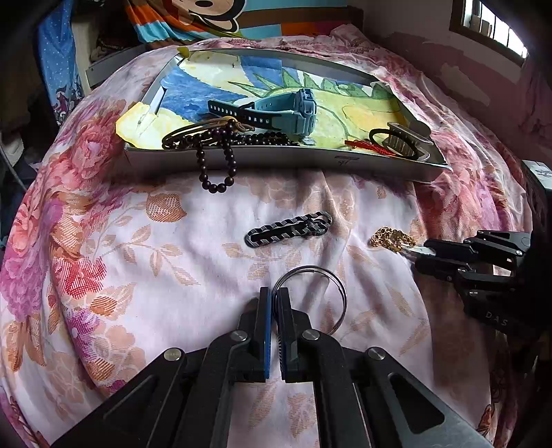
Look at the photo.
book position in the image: book not found
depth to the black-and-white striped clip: 14.0cm
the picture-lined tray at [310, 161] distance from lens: 16.4cm
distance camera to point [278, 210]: 15.6cm
